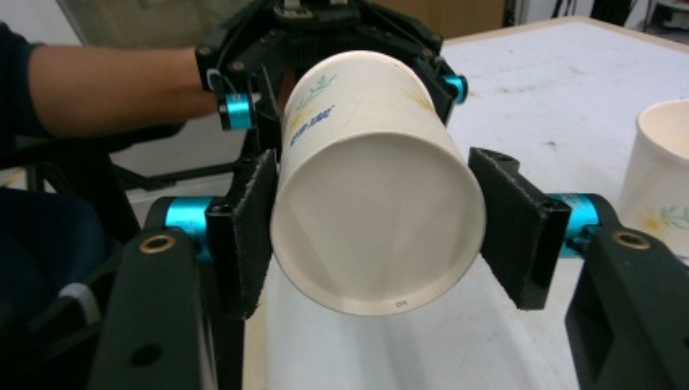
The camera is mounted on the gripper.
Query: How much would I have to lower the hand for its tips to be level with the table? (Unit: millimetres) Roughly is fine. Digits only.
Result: 109
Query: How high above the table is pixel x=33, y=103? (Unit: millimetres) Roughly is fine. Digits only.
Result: 99
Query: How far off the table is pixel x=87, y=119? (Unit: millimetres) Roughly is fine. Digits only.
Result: 75
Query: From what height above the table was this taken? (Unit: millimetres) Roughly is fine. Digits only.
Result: 184
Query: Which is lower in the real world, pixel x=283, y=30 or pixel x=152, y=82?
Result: pixel x=152, y=82
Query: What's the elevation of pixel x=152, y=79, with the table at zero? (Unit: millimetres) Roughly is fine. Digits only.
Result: 100
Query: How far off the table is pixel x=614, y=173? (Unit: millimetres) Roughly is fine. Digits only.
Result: 0
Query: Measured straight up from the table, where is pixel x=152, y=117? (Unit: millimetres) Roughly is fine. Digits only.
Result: 65
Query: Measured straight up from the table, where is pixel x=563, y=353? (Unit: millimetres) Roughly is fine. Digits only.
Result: 0
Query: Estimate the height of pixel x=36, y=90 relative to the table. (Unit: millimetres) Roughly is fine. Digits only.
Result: 109
